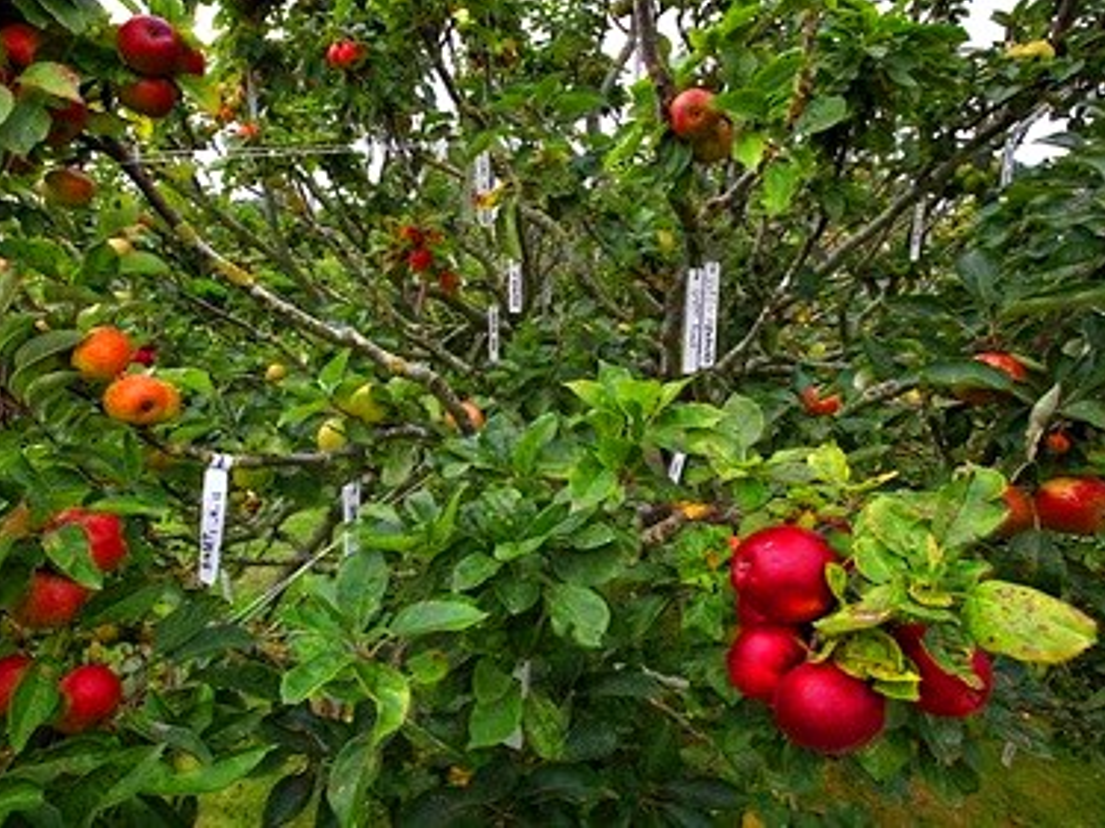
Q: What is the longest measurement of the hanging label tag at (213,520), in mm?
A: That's around 113mm.
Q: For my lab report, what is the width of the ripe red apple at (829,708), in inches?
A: Just about 2.6in.
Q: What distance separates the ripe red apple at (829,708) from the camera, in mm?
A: Around 619mm.
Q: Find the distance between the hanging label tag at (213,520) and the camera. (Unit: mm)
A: Roughly 926mm.
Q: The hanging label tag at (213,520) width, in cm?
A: Just about 2.1cm.
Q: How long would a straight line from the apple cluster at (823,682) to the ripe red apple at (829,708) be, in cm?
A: Close to 1.5cm.
